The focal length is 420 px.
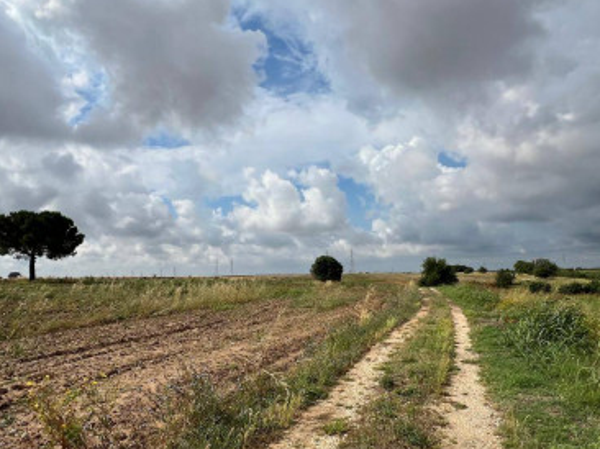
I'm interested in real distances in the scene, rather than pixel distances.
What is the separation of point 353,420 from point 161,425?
10.1 feet

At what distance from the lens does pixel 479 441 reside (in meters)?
5.78

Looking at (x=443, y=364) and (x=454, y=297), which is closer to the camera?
(x=443, y=364)

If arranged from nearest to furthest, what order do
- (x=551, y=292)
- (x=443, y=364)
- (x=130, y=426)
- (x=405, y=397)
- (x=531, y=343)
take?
(x=130, y=426)
(x=405, y=397)
(x=443, y=364)
(x=531, y=343)
(x=551, y=292)

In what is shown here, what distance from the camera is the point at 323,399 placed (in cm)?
771

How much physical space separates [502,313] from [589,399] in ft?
48.0

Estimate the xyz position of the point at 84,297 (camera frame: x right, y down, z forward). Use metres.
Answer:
(-12.33, 4.49, 23.77)

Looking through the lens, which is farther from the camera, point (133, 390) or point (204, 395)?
point (133, 390)

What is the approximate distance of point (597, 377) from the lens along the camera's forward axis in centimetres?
786

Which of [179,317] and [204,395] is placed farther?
[179,317]

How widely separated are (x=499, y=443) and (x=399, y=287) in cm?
4863

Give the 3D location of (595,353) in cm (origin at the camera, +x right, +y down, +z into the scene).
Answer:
(736, 330, 982)

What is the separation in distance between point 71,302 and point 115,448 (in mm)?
18935

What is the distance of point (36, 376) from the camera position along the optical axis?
29.2 feet

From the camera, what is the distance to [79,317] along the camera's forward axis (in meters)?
17.2

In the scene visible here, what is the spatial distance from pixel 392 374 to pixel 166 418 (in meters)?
5.39

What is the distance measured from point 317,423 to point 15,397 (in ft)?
18.6

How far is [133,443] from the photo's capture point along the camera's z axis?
549 centimetres

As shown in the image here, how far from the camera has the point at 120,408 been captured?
6830 millimetres

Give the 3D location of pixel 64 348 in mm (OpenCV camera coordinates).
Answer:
(-6832, 3747, 11874)

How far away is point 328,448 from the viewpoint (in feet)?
18.2

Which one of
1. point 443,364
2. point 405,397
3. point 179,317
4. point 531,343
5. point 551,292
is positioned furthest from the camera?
point 551,292

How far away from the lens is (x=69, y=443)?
4.34 metres
